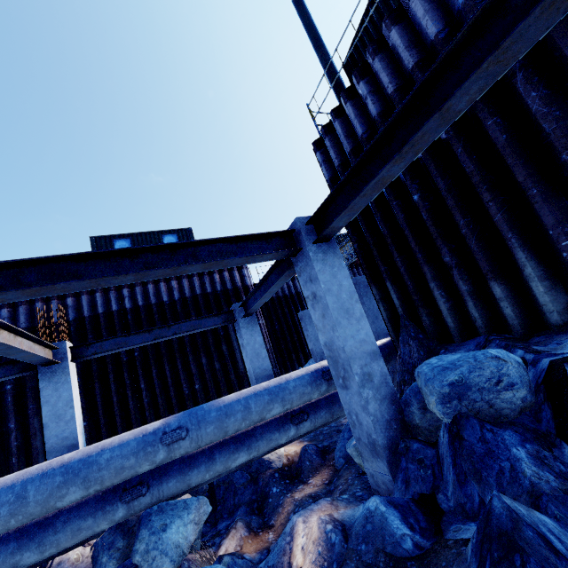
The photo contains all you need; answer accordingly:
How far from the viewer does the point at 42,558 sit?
423 cm

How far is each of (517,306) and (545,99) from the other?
2.79m

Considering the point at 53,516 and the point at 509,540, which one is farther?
the point at 53,516

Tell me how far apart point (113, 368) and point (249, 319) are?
648cm

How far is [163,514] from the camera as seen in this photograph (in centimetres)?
501

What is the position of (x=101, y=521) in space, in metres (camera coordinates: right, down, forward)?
(-2.89, 3.77, 4.51)

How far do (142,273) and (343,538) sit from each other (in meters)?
3.77

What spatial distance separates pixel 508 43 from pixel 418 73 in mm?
3573

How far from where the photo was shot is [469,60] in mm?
2377

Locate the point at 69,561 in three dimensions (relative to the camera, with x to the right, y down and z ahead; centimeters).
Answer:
(-379, 491, 503)

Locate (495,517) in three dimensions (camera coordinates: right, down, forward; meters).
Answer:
(1.34, 1.48, 1.80)

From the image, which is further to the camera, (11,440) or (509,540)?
(11,440)

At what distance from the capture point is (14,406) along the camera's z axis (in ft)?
32.2

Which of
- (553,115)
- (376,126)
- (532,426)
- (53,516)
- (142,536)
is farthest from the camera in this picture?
(376,126)

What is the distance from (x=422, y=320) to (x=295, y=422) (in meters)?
3.43

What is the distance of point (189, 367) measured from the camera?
12.3 meters

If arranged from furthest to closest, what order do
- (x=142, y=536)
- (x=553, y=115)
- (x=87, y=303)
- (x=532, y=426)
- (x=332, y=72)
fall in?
(x=87, y=303) → (x=332, y=72) → (x=142, y=536) → (x=553, y=115) → (x=532, y=426)

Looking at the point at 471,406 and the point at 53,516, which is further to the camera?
the point at 53,516

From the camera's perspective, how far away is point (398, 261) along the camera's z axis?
19.9ft

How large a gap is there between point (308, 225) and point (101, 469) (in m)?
4.93

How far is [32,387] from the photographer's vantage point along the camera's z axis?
33.4 ft

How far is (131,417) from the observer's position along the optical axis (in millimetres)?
10891

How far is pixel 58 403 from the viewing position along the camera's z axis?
21.9ft
